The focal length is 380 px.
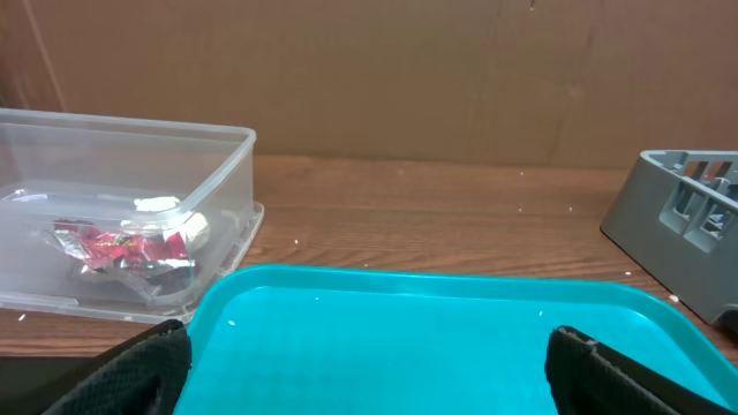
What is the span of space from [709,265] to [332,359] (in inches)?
13.77

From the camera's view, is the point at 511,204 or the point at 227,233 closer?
the point at 227,233

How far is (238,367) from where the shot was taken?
0.267 m

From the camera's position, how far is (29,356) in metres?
0.269

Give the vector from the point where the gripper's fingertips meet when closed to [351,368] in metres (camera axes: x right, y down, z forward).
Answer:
(-0.013, 0.083, 0.178)

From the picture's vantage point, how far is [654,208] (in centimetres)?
39.6

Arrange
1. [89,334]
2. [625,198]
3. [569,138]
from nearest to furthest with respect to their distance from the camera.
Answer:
[89,334]
[625,198]
[569,138]

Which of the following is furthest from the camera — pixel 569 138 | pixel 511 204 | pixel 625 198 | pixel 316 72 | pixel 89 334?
pixel 569 138

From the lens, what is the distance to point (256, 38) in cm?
52.6

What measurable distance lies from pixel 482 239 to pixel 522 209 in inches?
4.17

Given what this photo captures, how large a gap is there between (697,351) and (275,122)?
56.2 cm

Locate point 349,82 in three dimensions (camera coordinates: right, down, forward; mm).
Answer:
(-30, -189, 560)

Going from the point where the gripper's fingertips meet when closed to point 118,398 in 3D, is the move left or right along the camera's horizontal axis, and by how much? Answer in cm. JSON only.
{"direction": "left", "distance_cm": 4.6}

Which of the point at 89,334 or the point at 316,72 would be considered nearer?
the point at 89,334

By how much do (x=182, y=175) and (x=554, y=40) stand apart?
53.5 cm

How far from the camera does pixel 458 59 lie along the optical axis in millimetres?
546

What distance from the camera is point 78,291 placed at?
0.989 ft

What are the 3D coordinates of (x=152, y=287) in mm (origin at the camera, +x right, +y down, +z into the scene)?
(-173, 63, 297)

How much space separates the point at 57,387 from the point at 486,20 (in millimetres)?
586

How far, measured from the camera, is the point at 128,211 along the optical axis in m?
0.255

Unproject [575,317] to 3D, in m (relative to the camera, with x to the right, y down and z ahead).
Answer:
(0.184, 0.097, 0.333)

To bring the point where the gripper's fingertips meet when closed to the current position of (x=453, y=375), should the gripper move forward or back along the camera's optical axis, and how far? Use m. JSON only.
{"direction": "forward", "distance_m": 0.179}

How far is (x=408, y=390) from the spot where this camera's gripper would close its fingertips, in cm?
19.2

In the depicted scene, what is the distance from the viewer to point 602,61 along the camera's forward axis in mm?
553

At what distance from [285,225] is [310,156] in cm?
20.8

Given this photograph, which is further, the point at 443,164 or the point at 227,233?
the point at 443,164

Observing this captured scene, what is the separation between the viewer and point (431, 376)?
272 millimetres
